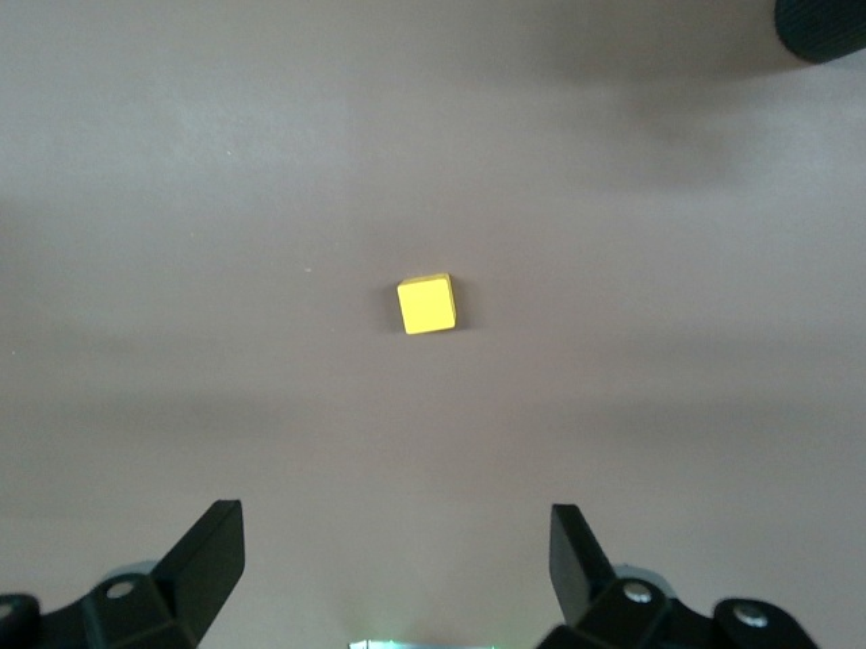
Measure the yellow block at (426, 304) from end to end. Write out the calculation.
Actual size ≈ 5.2 cm
Opposite edges: (422, 278), (431, 330)
Size in pixels = √((431 - 422)² + (330 - 278)²) = 53 px
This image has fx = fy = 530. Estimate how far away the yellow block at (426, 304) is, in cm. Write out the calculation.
Depth = focal length · actual size / size in pixels = 530 · 5.2 / 53 = 52.0 cm
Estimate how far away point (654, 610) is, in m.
0.099
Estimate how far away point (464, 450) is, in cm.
60.0
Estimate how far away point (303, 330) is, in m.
0.581
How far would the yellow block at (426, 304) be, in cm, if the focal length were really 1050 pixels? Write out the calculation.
Depth = focal length · actual size / size in pixels = 1050 · 5.2 / 53 = 103.0 cm
